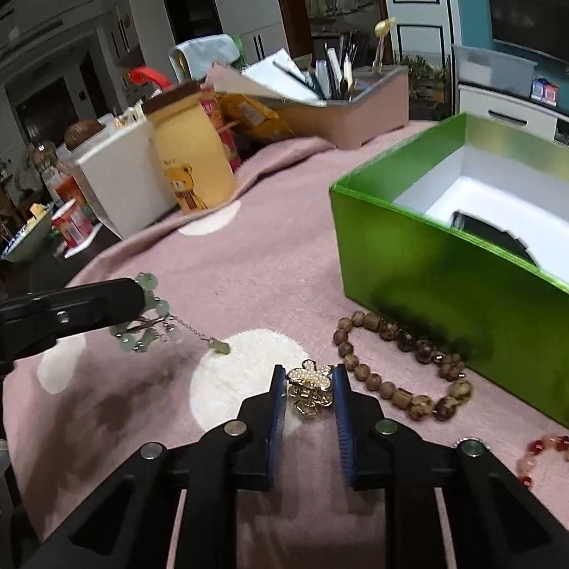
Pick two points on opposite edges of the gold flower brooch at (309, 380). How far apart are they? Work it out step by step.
Physical span ≈ 2.8 cm
Edge pixels: (308, 358), (311, 417)
Span in pixels = sqrt((311 - 308)^2 + (417 - 358)^2) = 59 px
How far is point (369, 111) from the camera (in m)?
0.307
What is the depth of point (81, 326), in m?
0.084
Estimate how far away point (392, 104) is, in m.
0.330
